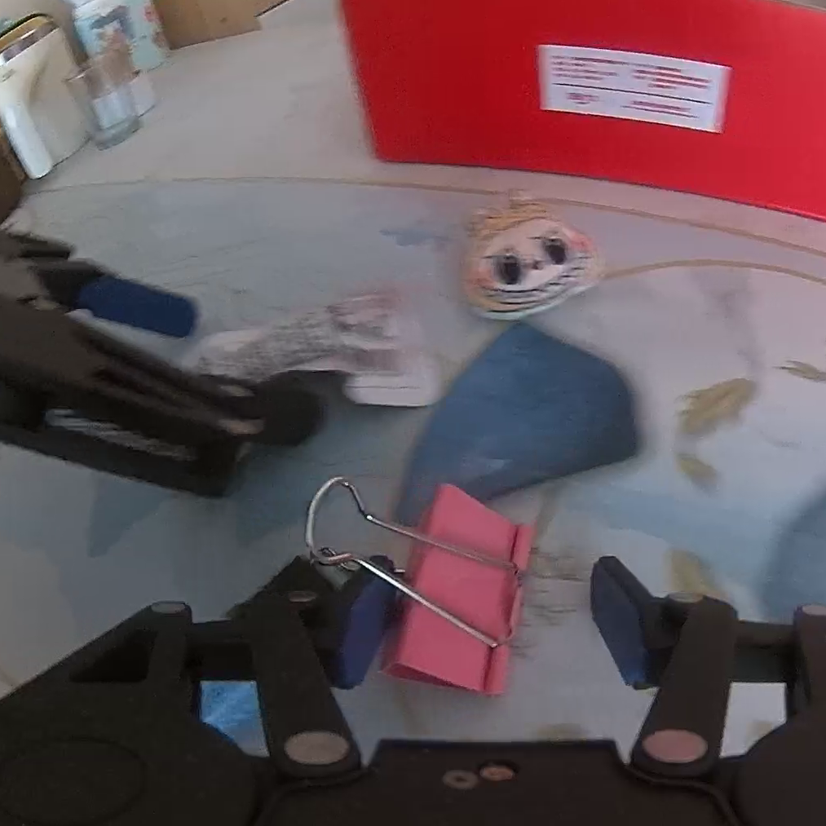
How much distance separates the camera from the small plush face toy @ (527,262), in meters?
About 0.212 meters
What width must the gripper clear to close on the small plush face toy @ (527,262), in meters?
About 0.047 meters
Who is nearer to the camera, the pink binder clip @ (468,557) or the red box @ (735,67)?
The pink binder clip
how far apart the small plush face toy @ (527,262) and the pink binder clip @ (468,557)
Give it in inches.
About 4.6 inches
